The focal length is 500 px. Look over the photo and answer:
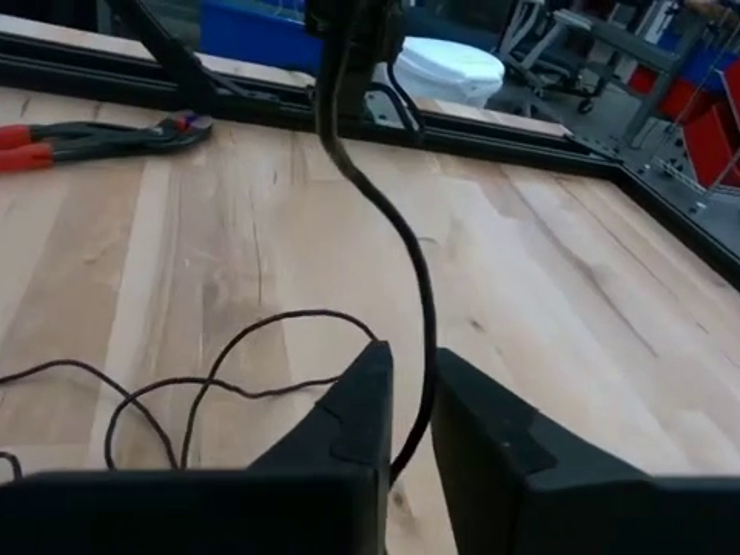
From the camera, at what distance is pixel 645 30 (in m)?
3.180

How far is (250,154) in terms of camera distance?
429 mm

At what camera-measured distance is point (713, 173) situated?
265.5 cm

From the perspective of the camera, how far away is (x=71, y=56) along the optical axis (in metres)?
0.449

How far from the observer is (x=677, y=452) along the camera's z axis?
288 millimetres

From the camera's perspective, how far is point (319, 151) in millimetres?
471

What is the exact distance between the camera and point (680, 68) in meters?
2.924

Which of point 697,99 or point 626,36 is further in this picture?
point 626,36

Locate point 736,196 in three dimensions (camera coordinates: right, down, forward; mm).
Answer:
(2004, -443, 2731)

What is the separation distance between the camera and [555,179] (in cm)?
58.2

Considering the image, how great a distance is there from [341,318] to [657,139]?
11.587ft

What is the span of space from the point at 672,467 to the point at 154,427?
273 millimetres

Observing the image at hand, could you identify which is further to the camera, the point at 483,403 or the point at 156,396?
the point at 156,396

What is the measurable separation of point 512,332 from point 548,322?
0.119 ft

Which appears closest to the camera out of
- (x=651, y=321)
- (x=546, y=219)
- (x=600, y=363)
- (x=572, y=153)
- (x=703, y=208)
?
(x=600, y=363)

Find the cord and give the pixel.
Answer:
[412,248]

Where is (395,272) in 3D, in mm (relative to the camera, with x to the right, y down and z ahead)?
(18, -4, 352)

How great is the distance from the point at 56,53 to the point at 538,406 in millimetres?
497
